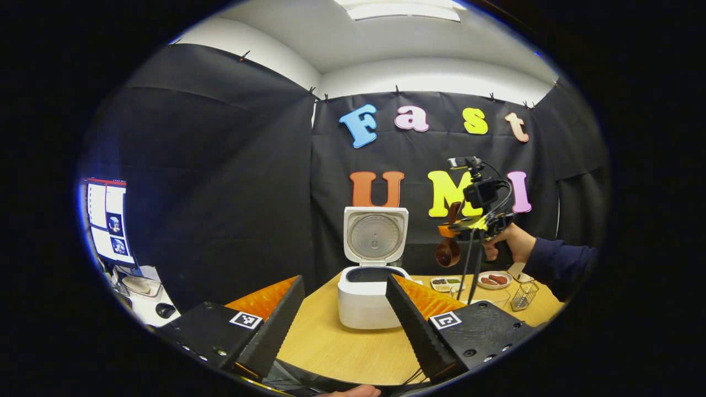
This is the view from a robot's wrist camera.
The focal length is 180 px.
- pixel (x=400, y=76) z distance from camera: 115.9 centimeters.
- depth at pixel (x=211, y=266): 52.5 centimeters.
- dist pixel (x=295, y=165) to pixel (x=374, y=250): 68.6 centimeters.
